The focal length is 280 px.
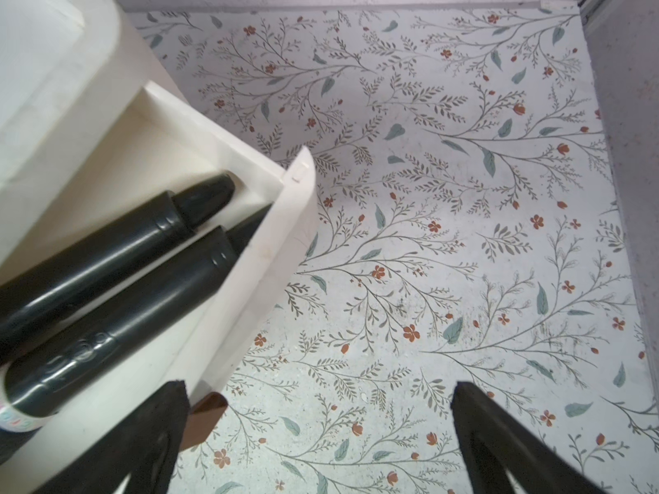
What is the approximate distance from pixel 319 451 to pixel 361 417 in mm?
58

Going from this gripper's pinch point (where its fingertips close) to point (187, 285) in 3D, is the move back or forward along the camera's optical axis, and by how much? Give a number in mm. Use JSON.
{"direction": "forward", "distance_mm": 65}

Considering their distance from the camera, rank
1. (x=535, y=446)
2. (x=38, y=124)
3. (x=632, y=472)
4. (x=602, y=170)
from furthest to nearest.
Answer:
(x=602, y=170) → (x=632, y=472) → (x=38, y=124) → (x=535, y=446)

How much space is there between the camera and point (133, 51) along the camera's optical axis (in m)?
0.131

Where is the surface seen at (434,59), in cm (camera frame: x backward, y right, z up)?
(-40.6, 15.3, 25.7)

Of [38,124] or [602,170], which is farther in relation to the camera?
[602,170]

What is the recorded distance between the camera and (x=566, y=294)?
34.0 cm

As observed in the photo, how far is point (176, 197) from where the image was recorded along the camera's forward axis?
169 millimetres

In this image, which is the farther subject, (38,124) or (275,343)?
(275,343)

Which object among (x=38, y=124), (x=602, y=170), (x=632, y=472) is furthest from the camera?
(x=602, y=170)

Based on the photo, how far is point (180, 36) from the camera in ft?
1.382

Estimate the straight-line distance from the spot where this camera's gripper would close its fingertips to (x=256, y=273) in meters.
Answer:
0.056

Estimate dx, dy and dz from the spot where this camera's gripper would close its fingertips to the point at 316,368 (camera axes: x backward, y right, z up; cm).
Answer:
(-23.0, -1.2, -8.3)

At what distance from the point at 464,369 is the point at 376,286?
0.130 m

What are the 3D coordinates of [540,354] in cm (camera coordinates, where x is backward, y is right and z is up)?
(-32.8, 24.1, -11.5)

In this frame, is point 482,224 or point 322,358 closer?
point 322,358

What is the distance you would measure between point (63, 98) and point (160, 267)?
0.287ft

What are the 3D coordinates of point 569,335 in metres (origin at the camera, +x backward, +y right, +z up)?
(-0.332, 0.276, -0.096)

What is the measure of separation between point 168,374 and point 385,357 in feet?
0.855

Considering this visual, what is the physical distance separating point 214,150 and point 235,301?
0.085 meters

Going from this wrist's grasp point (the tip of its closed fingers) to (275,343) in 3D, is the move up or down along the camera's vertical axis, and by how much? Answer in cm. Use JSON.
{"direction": "down", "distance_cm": 5.9}

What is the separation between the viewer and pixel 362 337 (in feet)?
1.090

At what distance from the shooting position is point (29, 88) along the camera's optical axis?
0.134 metres

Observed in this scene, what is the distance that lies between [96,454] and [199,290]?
4.23 inches

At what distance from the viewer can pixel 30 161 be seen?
0.115 metres

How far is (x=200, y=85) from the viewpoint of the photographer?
15.88 inches

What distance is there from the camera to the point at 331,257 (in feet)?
1.151
